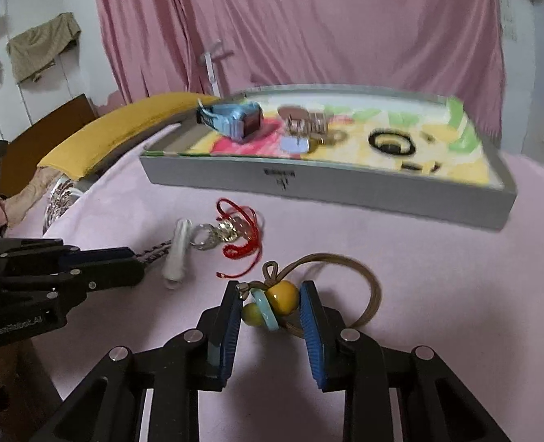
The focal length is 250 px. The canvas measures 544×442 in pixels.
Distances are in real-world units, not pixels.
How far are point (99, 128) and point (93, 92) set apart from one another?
1.993 metres

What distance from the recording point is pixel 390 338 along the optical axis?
0.343ft

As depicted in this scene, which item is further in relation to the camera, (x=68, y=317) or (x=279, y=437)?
(x=68, y=317)

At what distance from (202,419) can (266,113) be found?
0.383m

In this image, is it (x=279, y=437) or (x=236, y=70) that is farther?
(x=236, y=70)

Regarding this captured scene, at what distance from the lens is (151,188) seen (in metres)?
0.255

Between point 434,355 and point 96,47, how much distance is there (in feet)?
8.384

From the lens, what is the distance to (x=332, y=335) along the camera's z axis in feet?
0.247

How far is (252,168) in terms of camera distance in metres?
0.186

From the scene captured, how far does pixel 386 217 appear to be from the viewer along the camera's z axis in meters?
0.166

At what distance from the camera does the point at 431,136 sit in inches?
9.73

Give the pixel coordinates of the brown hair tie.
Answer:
(355,268)

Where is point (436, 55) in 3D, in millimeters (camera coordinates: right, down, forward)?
(722, -732, 737)

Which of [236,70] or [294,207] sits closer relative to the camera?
[294,207]

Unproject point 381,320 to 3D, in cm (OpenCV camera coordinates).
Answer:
(5.6, 5.1, 11.3)

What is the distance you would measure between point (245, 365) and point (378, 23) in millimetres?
1242

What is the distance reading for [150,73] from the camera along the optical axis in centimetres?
138.8

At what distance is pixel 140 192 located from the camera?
0.253 metres
